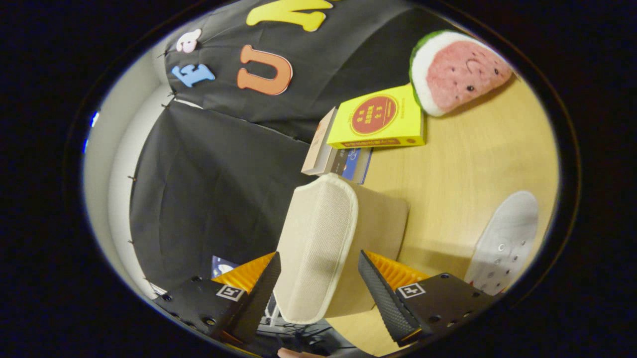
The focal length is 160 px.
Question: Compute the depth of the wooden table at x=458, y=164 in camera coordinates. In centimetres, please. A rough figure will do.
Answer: approx. 19 cm

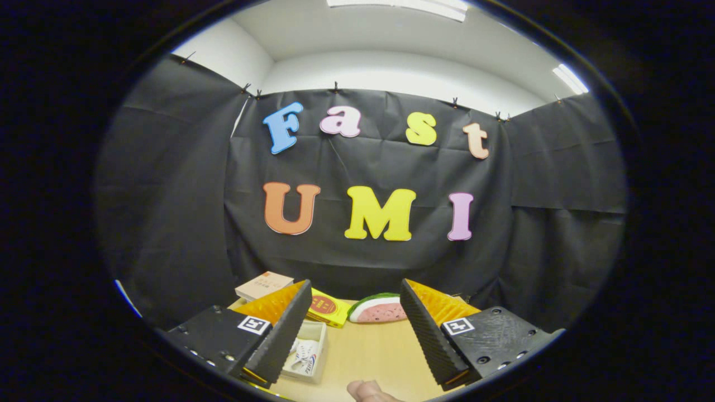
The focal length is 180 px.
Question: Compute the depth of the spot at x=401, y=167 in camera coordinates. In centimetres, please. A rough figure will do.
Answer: approx. 93 cm

